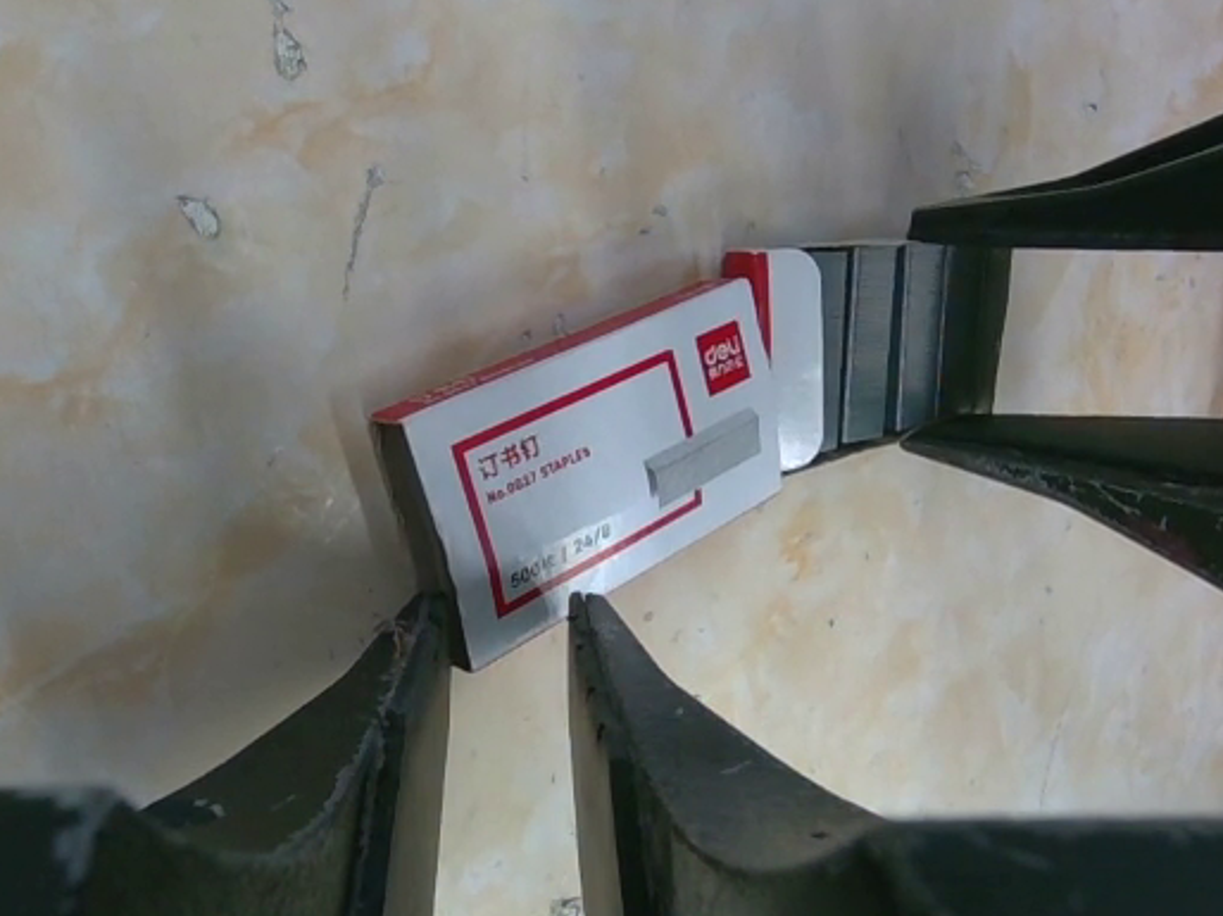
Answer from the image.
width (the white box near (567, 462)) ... 3.9 centimetres
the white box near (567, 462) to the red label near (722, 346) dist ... 3.5 centimetres
